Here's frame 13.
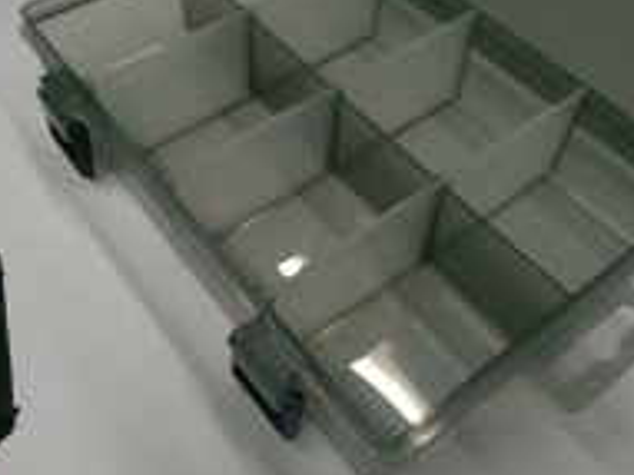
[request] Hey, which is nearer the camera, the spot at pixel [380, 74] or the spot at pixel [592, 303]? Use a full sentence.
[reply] Comparing the spot at pixel [380, 74] and the spot at pixel [592, 303], the smaller distance from the camera belongs to the spot at pixel [592, 303].
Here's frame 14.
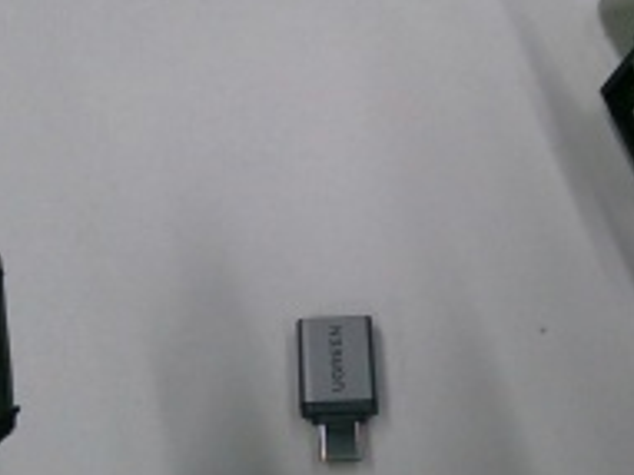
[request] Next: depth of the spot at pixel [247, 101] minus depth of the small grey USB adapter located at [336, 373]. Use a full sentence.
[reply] Taking the small grey USB adapter located at [336, 373] as the reference, the spot at pixel [247, 101] is farther away by 3.0 centimeters.
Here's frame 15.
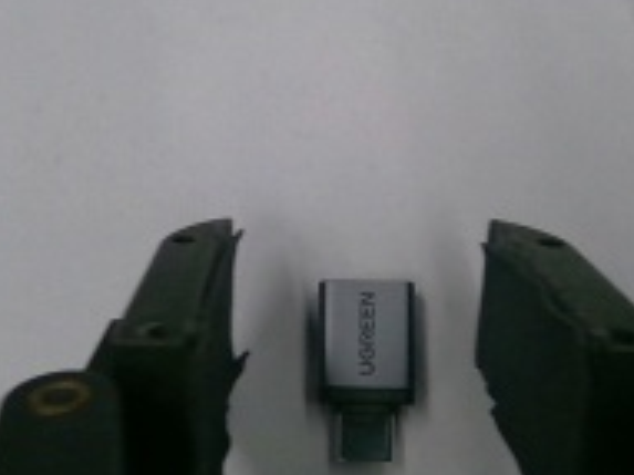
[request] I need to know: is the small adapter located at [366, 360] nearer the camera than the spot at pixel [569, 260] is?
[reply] no
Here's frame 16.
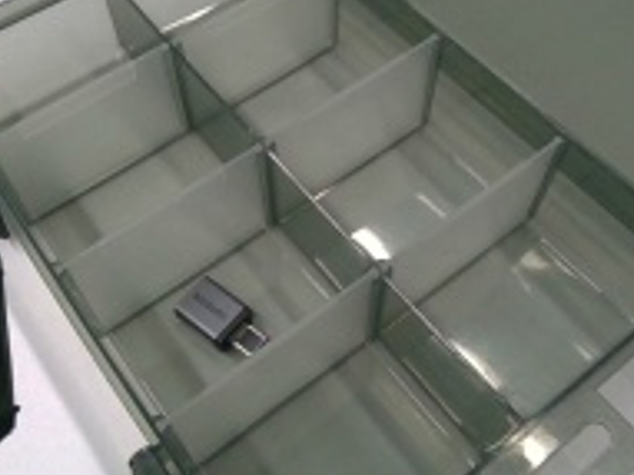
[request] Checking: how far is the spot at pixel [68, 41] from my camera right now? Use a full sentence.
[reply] The camera depth at the spot at pixel [68, 41] is 24.5 centimeters.
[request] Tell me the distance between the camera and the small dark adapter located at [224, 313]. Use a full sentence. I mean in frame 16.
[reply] From where the picture was taken, the small dark adapter located at [224, 313] is about 20.5 centimeters away.
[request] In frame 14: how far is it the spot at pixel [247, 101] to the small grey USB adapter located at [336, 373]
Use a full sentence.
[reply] As the crow flies, the spot at pixel [247, 101] to the small grey USB adapter located at [336, 373] is 6.7 centimeters.
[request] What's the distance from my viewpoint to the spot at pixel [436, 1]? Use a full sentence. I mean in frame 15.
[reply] The distance from the camera to the spot at pixel [436, 1] is 13.0 centimeters.
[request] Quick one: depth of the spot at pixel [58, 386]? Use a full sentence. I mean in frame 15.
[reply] Relative to the camera, the spot at pixel [58, 386] sits at a depth of 6.6 centimeters.
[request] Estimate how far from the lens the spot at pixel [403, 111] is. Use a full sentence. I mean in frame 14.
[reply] In camera coordinates, the spot at pixel [403, 111] has a depth of 16.4 centimeters.
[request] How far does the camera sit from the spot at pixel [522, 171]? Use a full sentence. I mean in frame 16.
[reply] The distance between the lens and the spot at pixel [522, 171] is 18.9 centimeters.
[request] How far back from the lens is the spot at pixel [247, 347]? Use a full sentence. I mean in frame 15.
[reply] The z-distance from the camera to the spot at pixel [247, 347] is 11.5 centimeters.
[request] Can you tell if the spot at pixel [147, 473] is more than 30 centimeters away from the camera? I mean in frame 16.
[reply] no
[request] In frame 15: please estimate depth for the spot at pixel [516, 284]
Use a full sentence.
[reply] The spot at pixel [516, 284] lies at roughly 8.1 centimeters from the camera.
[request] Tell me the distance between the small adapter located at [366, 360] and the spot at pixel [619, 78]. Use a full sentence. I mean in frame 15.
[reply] The distance of the small adapter located at [366, 360] from the spot at pixel [619, 78] is about 6.6 centimeters.
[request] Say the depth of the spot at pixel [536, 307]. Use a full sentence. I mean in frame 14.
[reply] The camera sees the spot at pixel [536, 307] at a depth of 14.7 centimeters.
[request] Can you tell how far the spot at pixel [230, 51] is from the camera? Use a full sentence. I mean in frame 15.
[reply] From where the picture was taken, the spot at pixel [230, 51] is about 12.9 centimeters away.
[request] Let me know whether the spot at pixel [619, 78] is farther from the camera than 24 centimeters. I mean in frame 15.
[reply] no
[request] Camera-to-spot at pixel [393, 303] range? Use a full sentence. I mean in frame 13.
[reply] Measured from the camera, the spot at pixel [393, 303] is 23.0 centimeters away.
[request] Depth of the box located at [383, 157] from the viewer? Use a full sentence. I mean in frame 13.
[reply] Measured from the camera, the box located at [383, 157] is 22.6 centimeters away.
